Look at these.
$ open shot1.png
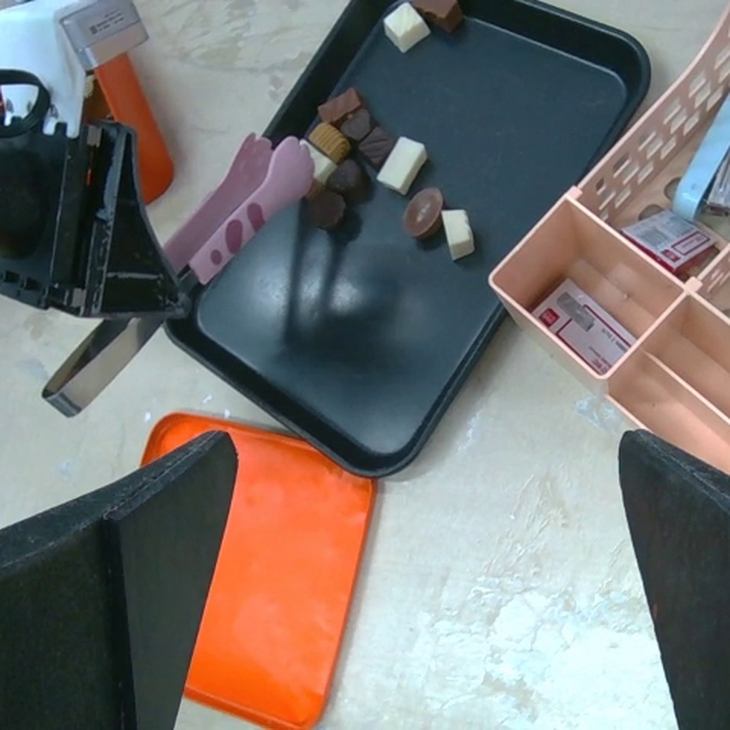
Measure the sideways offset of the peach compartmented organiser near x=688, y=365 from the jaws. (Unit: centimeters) right: 15.4 centimeters
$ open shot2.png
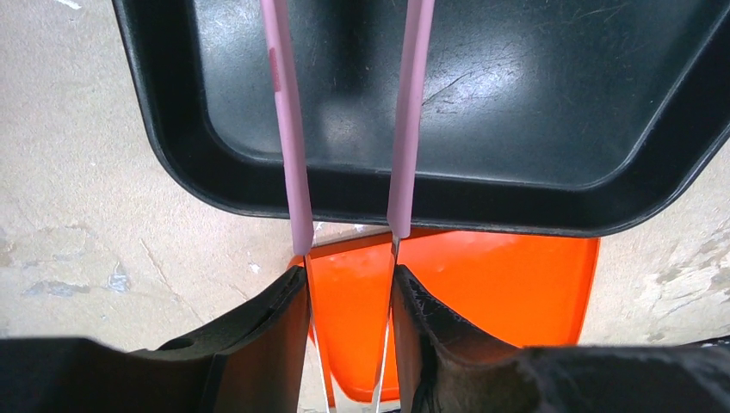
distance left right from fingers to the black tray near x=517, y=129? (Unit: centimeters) right: 7.8 centimeters
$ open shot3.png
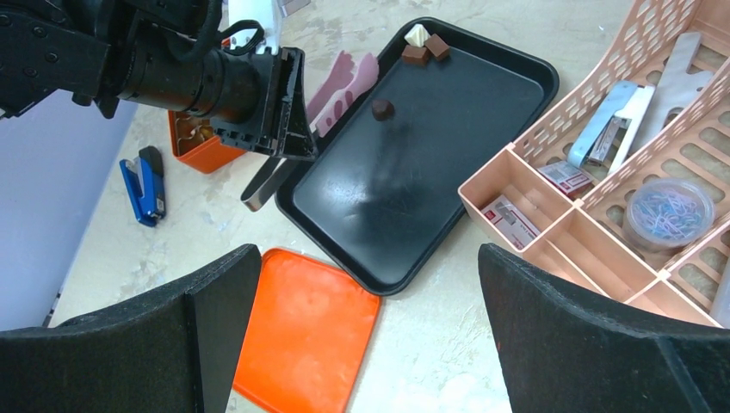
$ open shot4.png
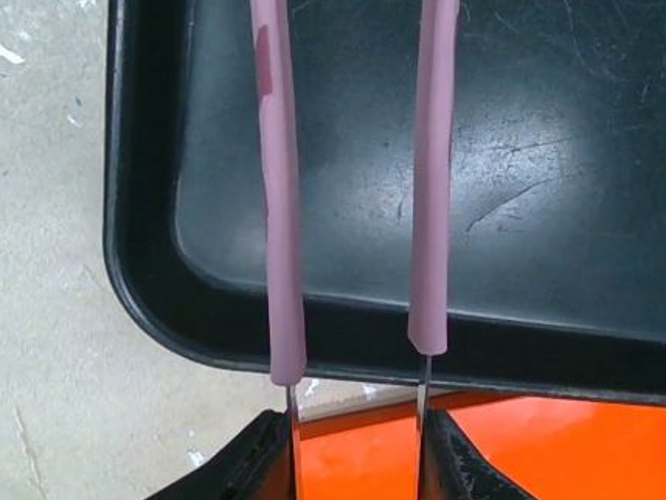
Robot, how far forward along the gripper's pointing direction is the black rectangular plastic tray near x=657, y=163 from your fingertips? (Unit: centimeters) roughly 10.2 centimeters
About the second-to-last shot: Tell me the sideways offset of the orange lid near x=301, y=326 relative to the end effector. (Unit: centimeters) left: 8.7 centimeters
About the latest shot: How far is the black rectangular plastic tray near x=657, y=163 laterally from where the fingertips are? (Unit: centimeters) right: 9.5 centimeters
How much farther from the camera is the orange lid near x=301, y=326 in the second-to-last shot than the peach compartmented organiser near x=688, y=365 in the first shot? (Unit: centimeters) 7.8 centimeters
